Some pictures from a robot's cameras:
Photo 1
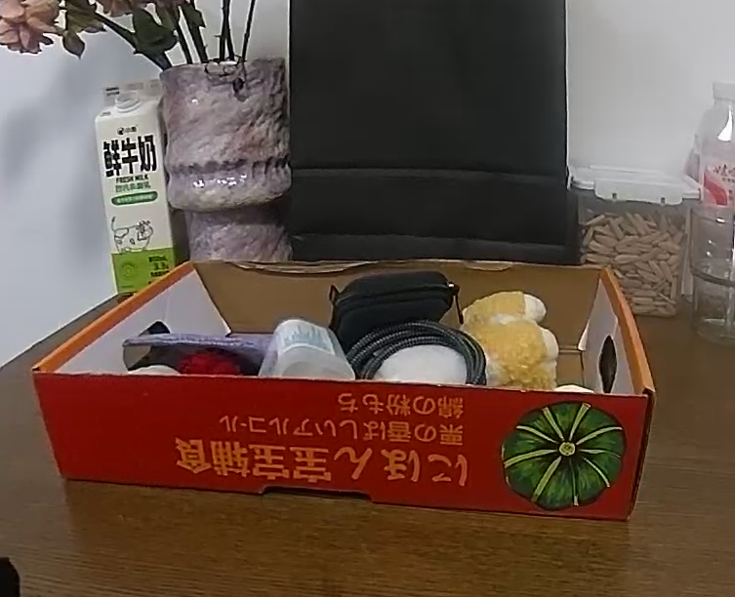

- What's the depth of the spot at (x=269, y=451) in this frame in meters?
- 0.363 metres
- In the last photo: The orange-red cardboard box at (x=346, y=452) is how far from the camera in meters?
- 0.355 metres
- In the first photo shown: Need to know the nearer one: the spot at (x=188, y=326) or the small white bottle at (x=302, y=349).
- The small white bottle at (x=302, y=349)
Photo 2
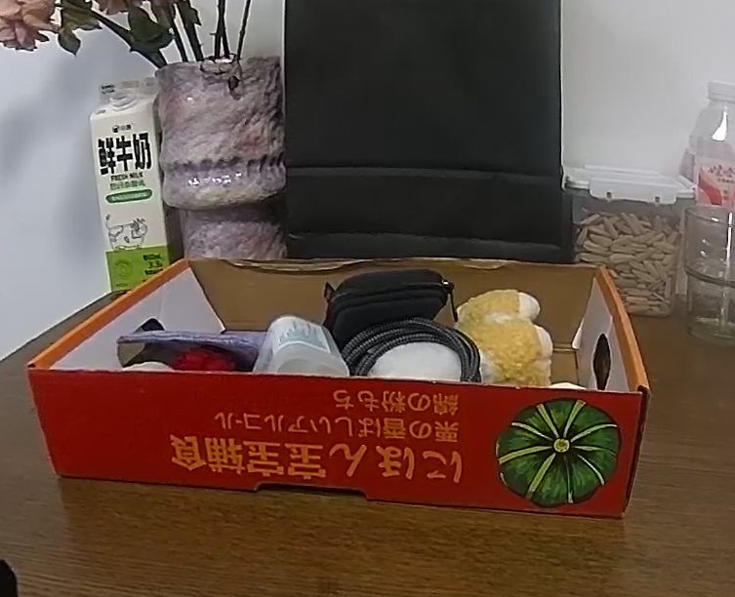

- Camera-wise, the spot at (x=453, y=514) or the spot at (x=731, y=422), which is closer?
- The spot at (x=453, y=514)
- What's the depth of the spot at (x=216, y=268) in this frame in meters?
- 0.590 metres
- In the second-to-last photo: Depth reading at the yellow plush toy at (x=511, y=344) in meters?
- 0.429 metres
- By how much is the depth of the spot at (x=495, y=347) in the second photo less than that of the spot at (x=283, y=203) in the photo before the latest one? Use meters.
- 0.322 metres
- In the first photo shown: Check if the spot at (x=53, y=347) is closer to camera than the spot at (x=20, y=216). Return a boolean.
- True
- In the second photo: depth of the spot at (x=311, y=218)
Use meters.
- 0.698 metres
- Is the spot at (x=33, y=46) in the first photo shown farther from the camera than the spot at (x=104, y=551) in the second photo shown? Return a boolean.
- True
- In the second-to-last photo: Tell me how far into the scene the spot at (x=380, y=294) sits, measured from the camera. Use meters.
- 0.433 metres
